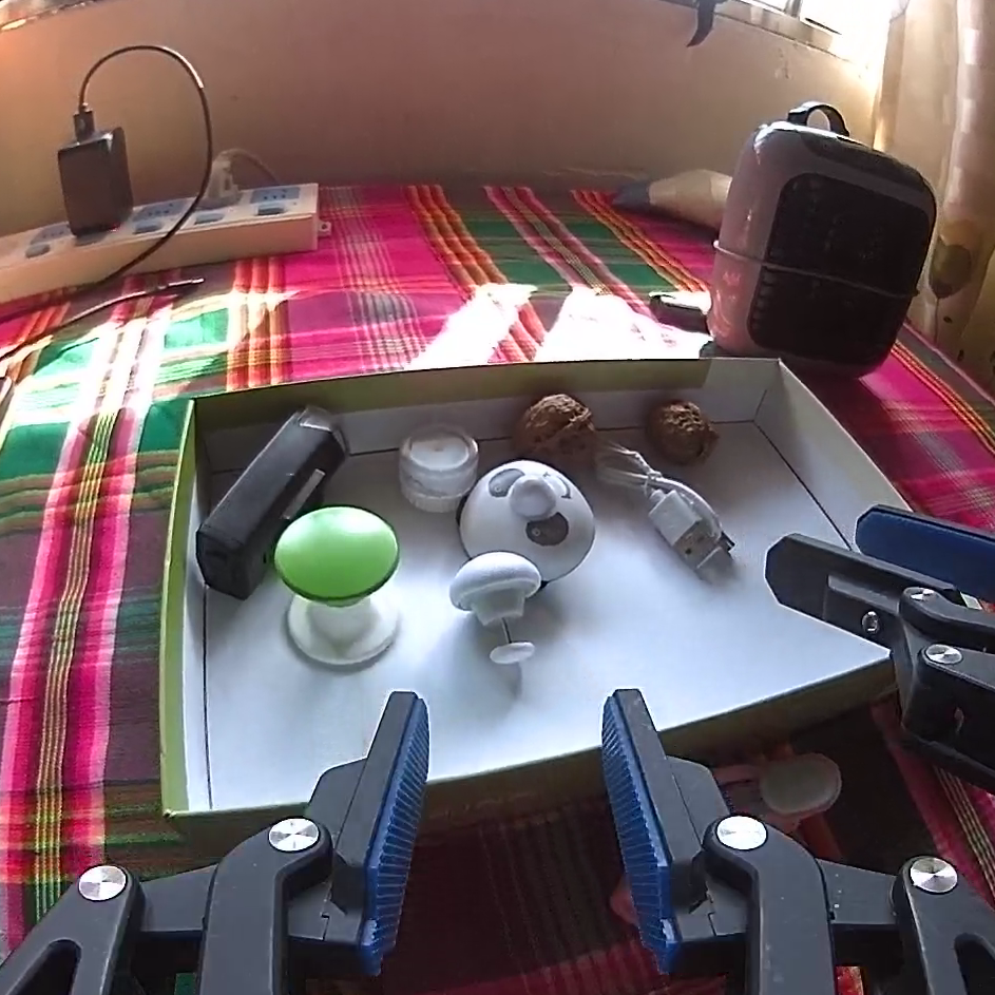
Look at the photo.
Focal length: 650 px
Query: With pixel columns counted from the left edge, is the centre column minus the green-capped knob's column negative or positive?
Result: positive
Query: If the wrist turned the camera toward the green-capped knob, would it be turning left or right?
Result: left
